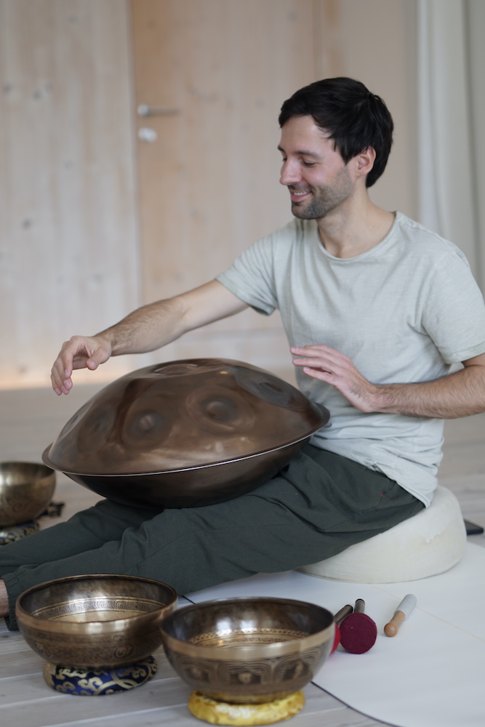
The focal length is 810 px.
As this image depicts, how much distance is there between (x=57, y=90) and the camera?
4.28 m

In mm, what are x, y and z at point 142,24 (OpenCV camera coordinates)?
(-532, -1811, 4340)

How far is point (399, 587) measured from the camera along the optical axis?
1585mm

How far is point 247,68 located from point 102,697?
13.1ft

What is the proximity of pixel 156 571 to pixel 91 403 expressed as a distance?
14.6 inches

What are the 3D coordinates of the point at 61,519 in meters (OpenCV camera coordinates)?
(-0.47, 0.41, 2.13)

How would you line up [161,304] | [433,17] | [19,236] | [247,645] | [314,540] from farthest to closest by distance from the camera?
[19,236]
[433,17]
[161,304]
[314,540]
[247,645]

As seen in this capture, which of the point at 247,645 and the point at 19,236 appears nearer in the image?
the point at 247,645

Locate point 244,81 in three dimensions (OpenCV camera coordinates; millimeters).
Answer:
(12, -1573, 4539)

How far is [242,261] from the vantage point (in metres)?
1.89

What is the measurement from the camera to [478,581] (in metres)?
1.60

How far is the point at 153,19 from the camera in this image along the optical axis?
4348 millimetres

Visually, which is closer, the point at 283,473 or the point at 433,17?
the point at 283,473

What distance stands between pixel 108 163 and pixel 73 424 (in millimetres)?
3041

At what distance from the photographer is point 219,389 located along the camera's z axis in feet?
5.02

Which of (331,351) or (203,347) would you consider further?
(203,347)

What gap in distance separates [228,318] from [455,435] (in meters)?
1.83

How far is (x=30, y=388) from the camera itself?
434 cm

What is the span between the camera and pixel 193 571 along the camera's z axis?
4.76ft

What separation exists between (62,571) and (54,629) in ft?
1.03

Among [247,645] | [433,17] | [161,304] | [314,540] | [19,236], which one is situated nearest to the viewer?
[247,645]

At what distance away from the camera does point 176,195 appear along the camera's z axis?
4.50 m

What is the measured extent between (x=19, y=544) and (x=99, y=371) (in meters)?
2.94
